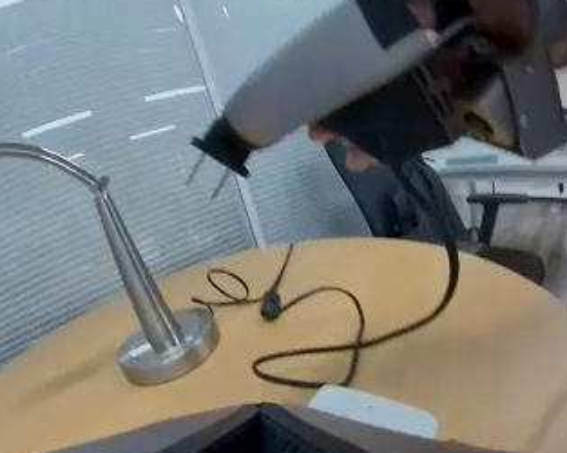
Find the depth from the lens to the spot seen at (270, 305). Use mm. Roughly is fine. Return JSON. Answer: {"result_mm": 380}
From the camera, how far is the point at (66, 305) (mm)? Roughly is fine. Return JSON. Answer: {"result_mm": 620}
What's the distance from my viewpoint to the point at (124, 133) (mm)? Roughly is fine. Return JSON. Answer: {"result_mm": 716}
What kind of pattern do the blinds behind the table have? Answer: Thin horizontal stripes
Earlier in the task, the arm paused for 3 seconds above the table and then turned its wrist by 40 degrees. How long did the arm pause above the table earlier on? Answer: 3 seconds
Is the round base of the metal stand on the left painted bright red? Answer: No, it's silver.
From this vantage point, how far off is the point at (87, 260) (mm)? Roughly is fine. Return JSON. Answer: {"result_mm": 662}
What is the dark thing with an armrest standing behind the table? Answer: It's an office chair.
